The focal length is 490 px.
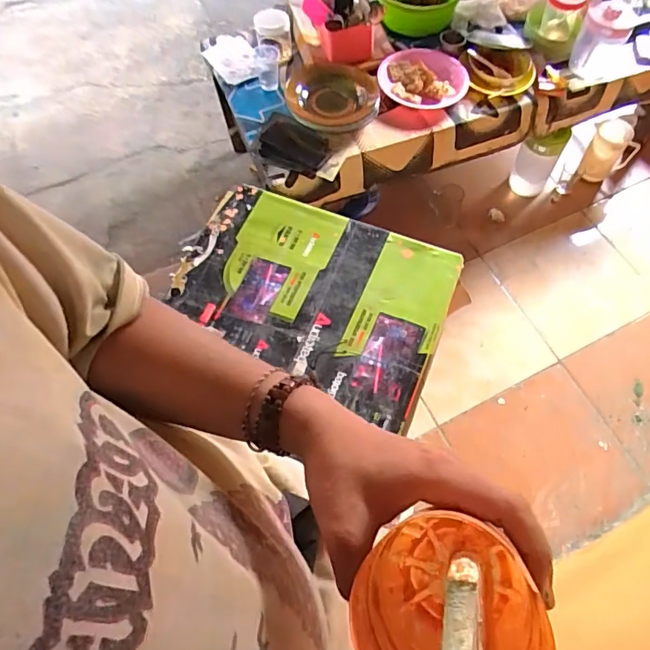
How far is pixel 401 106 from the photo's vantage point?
1229mm

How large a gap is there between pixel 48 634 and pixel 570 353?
1.42 metres

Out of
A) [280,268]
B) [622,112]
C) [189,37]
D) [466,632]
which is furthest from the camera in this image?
[189,37]

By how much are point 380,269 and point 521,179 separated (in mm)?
902

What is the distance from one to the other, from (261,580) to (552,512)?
1118 mm

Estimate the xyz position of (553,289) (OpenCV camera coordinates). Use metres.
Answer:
(0.689, -0.108, 1.430)

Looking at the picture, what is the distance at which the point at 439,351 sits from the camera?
131.2cm

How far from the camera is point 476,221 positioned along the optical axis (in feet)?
5.03

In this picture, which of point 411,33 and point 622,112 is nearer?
point 411,33

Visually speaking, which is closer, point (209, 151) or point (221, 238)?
point (221, 238)

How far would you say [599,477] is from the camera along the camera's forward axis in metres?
1.20

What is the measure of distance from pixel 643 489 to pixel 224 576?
1.25 metres

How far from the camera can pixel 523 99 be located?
1239 mm

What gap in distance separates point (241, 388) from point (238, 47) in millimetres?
1352

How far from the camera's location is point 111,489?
198mm

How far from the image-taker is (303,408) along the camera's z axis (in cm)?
29.3

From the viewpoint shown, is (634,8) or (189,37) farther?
(189,37)

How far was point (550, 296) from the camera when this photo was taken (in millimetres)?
1425

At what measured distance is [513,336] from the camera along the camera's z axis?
138.8 centimetres

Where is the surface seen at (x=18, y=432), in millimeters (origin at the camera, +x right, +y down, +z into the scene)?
(-101, 36, 174)

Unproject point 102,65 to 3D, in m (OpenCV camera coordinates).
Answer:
(-0.892, -1.049, 2.064)

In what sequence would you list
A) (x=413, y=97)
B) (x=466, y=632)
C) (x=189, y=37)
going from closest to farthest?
(x=466, y=632) < (x=413, y=97) < (x=189, y=37)

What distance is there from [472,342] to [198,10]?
1.98 metres
